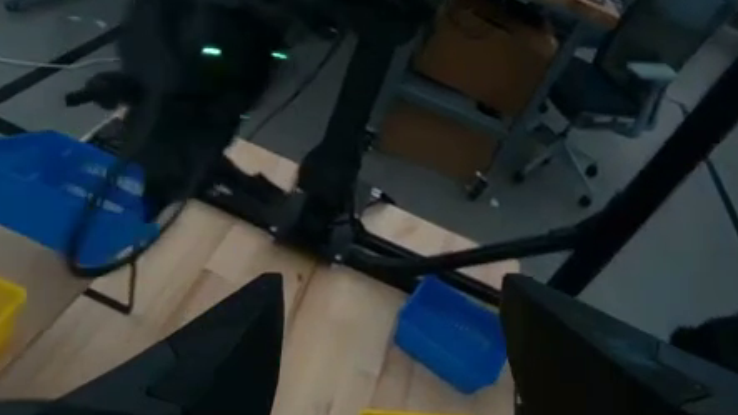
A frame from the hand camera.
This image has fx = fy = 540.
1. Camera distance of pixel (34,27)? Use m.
about 2.51 m
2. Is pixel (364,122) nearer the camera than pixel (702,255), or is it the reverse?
pixel (364,122)
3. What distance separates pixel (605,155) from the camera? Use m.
about 3.50 m
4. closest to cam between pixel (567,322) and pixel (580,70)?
pixel (567,322)
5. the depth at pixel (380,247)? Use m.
about 0.88 m
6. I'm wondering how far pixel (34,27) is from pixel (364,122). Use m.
about 2.53 m
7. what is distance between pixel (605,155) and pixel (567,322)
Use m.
about 3.75 m
